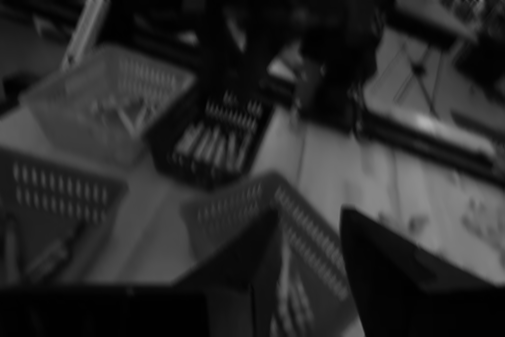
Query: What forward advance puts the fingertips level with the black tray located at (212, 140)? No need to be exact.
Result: 12 inches
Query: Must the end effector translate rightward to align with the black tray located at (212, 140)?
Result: No
